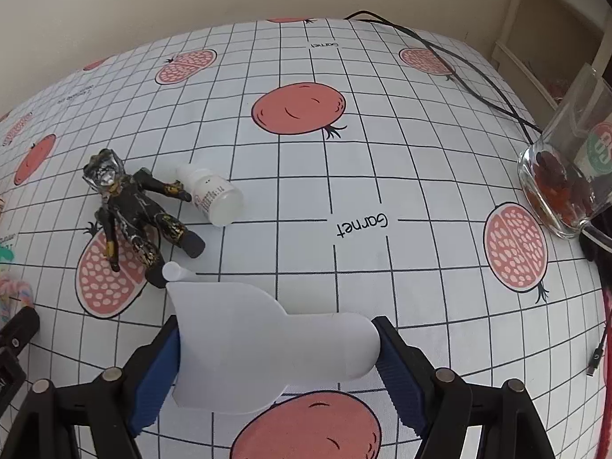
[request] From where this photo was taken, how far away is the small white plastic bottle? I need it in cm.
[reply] 13.1
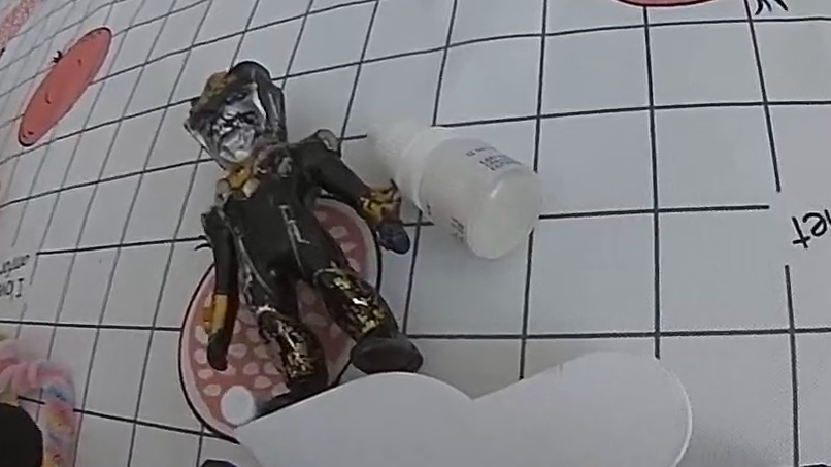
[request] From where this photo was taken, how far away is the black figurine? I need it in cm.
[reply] 13.7
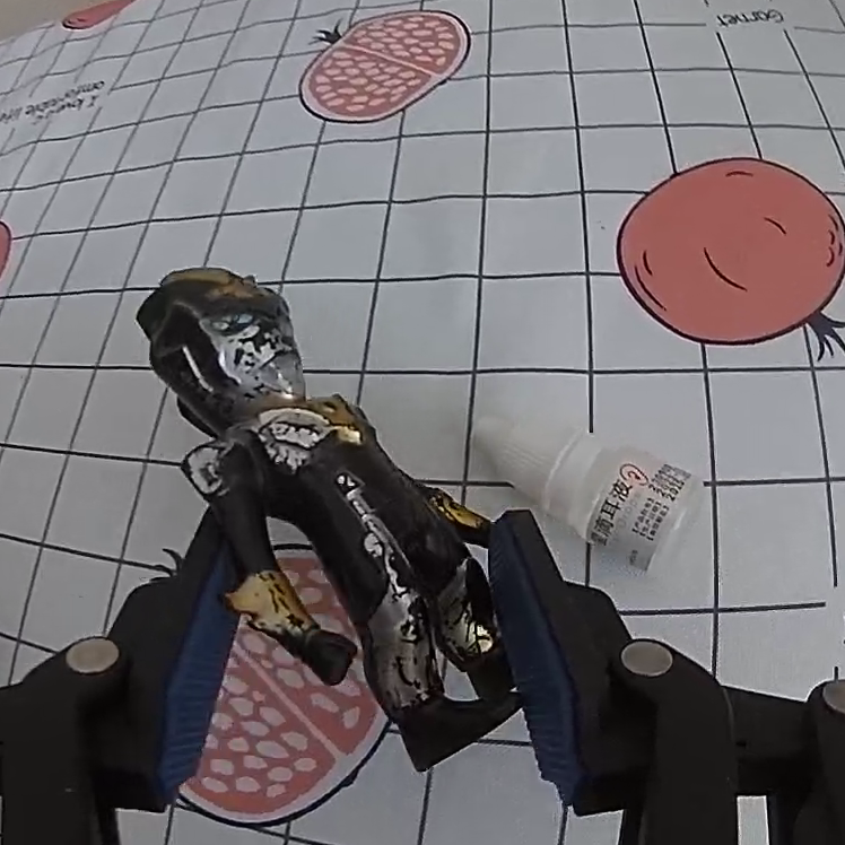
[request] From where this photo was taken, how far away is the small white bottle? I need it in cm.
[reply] 12.6
